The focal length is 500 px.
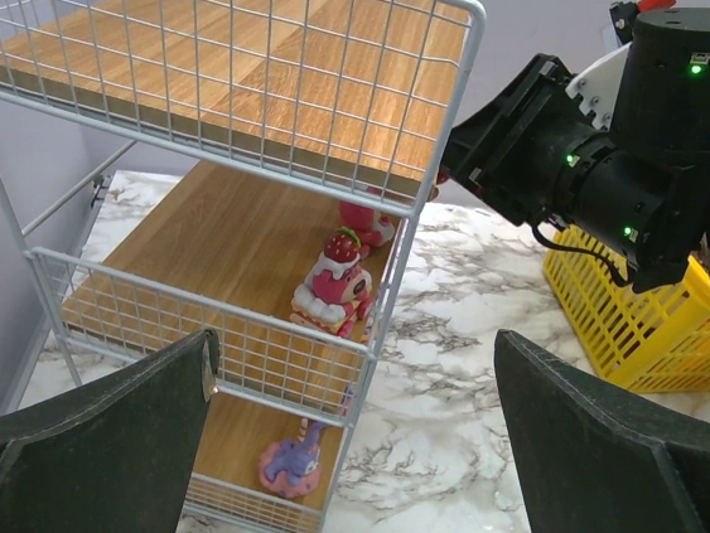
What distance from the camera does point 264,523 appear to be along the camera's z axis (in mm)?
469

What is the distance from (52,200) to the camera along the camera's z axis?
0.67 metres

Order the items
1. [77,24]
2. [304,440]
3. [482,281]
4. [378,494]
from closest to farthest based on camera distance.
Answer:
1. [77,24]
2. [304,440]
3. [378,494]
4. [482,281]

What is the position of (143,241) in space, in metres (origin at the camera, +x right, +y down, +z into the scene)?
(-0.158, -0.019, 0.375)

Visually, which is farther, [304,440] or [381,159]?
[304,440]

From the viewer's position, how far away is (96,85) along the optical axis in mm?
201

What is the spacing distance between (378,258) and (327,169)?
0.21 meters

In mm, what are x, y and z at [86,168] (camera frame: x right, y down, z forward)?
(-422, -154, 792)

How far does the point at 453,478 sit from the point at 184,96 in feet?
1.61

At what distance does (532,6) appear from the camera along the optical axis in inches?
27.87

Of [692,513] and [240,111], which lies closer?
[692,513]

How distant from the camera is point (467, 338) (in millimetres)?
698

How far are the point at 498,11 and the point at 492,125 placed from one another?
1.570 ft

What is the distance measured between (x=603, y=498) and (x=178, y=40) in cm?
25.5

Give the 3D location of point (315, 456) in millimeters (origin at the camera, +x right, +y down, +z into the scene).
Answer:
(-38, 184, 474)

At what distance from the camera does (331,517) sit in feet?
1.62

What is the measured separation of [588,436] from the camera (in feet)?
0.27

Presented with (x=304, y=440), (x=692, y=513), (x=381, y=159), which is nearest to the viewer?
(x=692, y=513)

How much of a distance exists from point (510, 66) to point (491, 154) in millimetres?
511

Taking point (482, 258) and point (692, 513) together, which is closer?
point (692, 513)

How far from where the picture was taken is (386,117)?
0.732 ft

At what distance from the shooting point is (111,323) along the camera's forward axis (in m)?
0.31

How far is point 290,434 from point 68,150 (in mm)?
524
